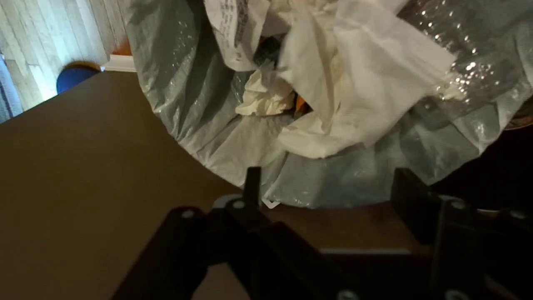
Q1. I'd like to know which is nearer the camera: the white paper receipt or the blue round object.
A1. The white paper receipt.

